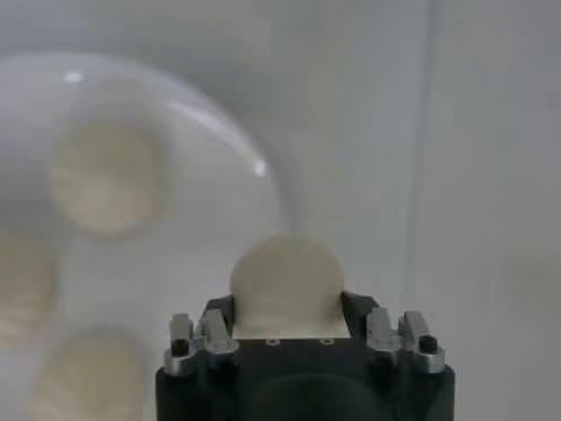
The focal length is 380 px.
The depth of the spot at pixel 397,158 is 413 millimeters.
The plate near 237,137 has a depth from the camera of 312 millimeters.
A straight line from the spot at pixel 133,135 to the plate near 237,137 would be 81 millimeters long.
Comparing the spot at pixel 219,248 with the spot at pixel 56,316, the nearer to the camera is the spot at pixel 56,316.
